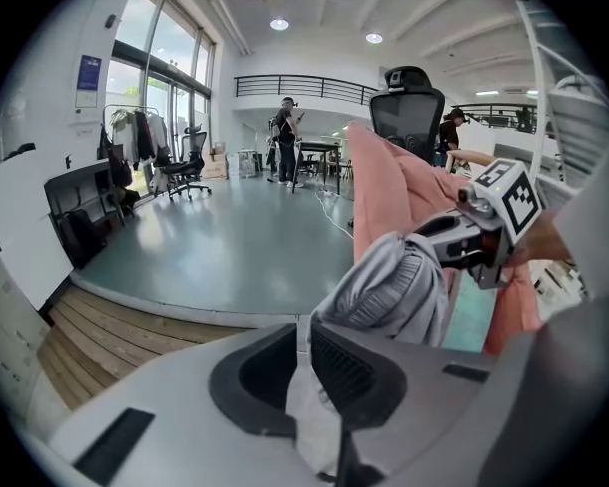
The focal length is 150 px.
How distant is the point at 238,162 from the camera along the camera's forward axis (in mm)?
3416

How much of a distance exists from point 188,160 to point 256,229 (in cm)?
197.7

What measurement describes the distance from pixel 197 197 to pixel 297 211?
1620mm

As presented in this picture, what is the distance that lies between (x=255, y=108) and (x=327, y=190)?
4.391m

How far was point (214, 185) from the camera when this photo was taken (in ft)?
8.902

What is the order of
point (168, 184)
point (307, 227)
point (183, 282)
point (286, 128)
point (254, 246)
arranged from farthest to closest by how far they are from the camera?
point (286, 128) → point (168, 184) → point (307, 227) → point (254, 246) → point (183, 282)

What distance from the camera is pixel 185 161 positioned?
1714 millimetres

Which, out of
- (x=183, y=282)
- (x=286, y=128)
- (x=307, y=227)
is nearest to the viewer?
(x=183, y=282)

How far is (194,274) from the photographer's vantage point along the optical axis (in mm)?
731

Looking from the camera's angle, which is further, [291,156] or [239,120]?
[239,120]

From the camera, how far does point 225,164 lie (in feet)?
10.848

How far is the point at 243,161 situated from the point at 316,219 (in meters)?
3.406

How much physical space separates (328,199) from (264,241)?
1.415 m

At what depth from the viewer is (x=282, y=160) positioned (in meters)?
2.560

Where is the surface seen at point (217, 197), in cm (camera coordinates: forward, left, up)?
(197.7, 127.5, 67.9)

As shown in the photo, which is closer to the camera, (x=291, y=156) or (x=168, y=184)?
(x=168, y=184)

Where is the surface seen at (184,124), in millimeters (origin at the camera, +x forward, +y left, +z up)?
(2310, 2714, 2721)

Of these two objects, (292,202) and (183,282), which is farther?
(292,202)

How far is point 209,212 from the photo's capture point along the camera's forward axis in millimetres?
1483

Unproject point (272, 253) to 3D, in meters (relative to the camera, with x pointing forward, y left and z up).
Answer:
(0.958, 0.207, -0.065)

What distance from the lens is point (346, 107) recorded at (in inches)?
159.53

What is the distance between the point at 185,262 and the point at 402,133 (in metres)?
1.630

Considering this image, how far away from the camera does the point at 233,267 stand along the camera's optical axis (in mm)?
815
